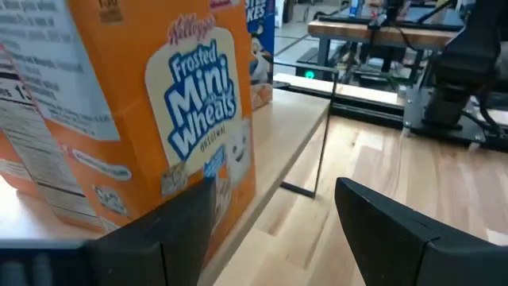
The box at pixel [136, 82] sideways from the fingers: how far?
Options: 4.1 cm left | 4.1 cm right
4.1 cm left
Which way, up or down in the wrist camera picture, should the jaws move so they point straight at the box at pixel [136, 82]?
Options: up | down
up
